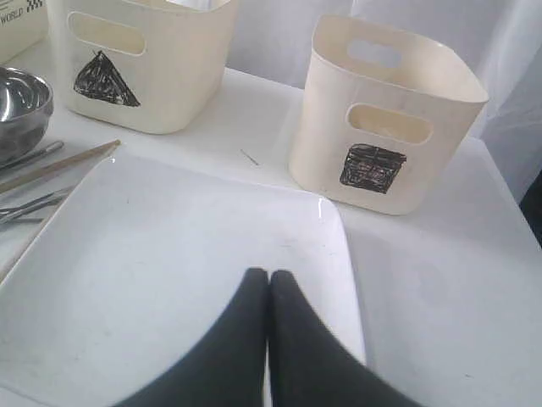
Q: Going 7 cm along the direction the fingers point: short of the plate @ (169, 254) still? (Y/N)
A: Y
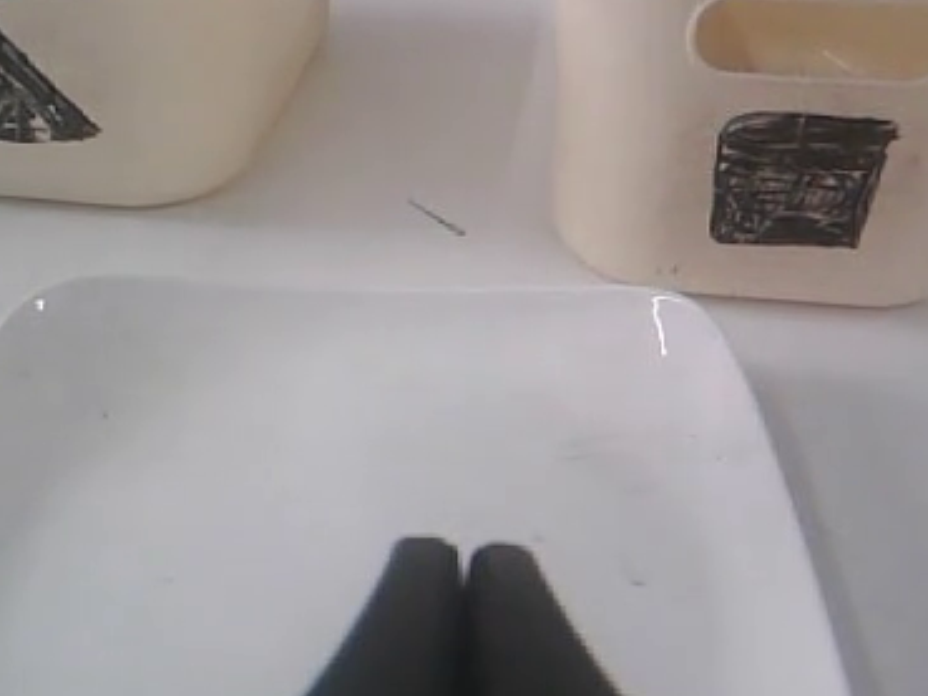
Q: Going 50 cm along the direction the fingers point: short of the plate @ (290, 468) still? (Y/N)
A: N
